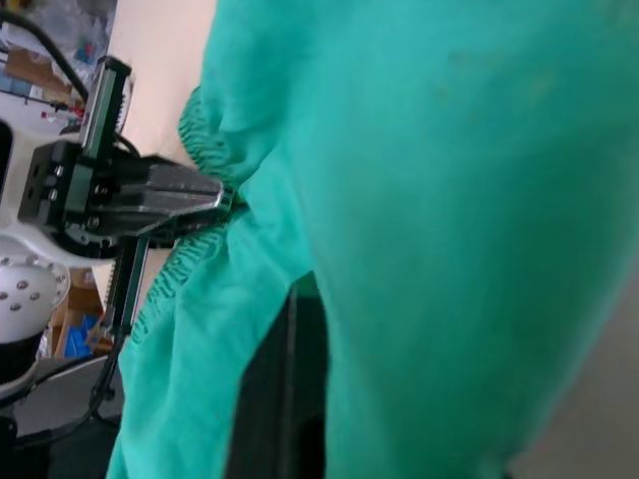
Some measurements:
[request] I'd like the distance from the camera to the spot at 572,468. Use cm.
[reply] Approximately 8.3 centimetres.
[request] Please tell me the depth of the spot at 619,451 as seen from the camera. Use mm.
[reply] Approximately 80 millimetres.
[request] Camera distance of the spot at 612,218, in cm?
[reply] Approximately 8.1 centimetres.
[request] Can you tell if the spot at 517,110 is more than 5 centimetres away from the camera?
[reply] Yes.
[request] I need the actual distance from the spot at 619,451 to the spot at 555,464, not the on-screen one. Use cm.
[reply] Approximately 1.2 centimetres.
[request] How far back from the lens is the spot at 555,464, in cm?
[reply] Approximately 8.5 centimetres.
